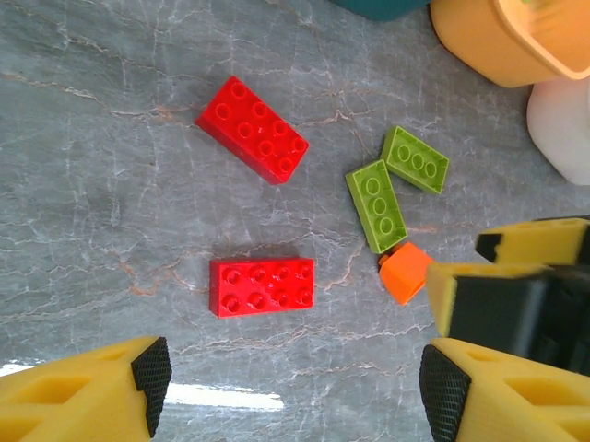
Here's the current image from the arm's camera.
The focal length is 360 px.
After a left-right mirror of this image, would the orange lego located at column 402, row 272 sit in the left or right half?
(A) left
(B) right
(A) left
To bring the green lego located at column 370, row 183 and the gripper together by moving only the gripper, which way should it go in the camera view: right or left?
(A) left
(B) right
(B) right
